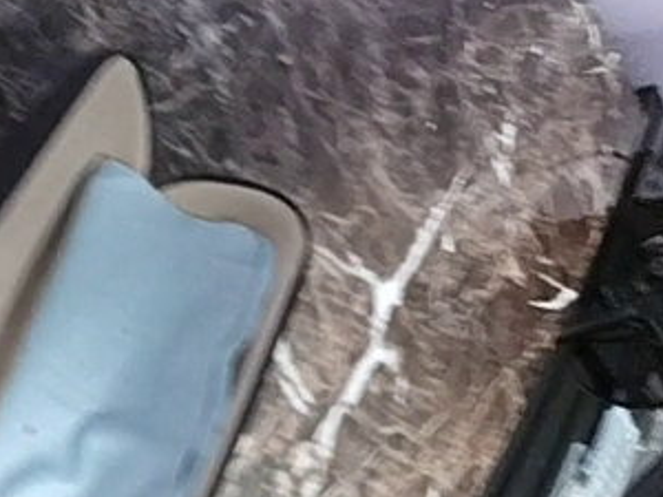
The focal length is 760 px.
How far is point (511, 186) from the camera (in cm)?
41.8
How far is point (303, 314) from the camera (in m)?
0.290
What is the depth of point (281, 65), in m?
0.311
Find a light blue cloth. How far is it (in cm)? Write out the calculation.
Location: (104, 436)
Opposite edges: (12, 368), (219, 453)
Size in the image = √((219 - 12)² + (453 - 368)²) = 224 px
Physical size ≈ 6.0 cm
Distance = focal length × physical size / size in the image = 760 × 6.0 / 224 = 20.4 cm
